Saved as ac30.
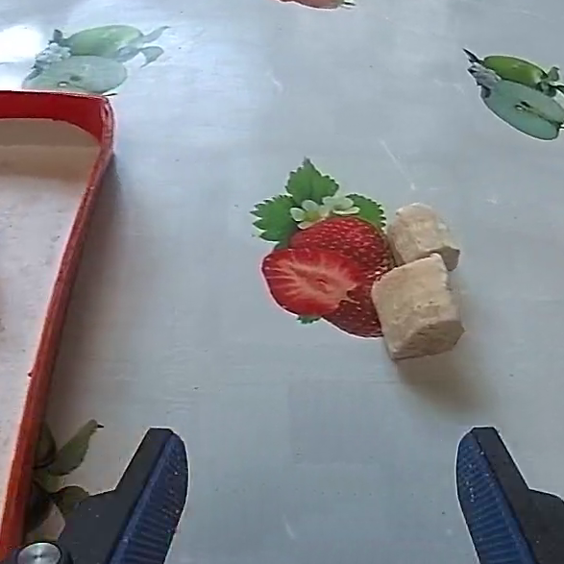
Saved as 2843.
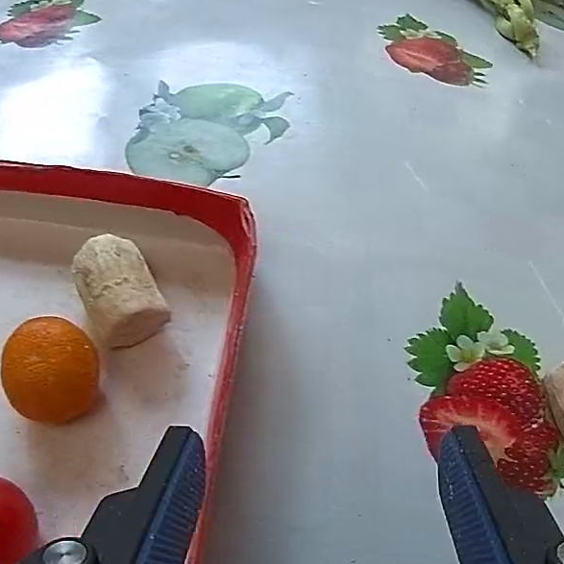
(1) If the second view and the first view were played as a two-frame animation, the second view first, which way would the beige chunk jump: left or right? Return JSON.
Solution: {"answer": "right"}
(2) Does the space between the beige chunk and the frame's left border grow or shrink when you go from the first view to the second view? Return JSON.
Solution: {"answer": "shrink"}
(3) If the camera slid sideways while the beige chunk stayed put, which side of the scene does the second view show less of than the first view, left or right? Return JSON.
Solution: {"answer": "left"}
